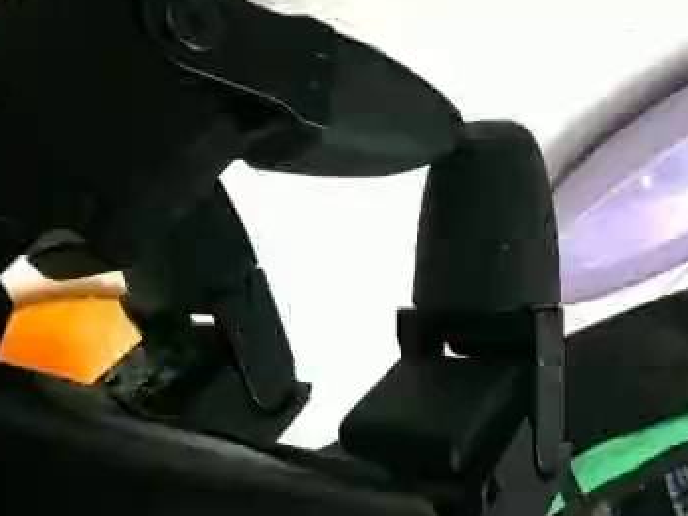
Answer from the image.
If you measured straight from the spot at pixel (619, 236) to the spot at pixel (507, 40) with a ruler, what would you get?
8.2 in
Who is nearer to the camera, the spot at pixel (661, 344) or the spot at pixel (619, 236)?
The spot at pixel (619, 236)
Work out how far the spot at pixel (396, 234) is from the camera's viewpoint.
11.8 in
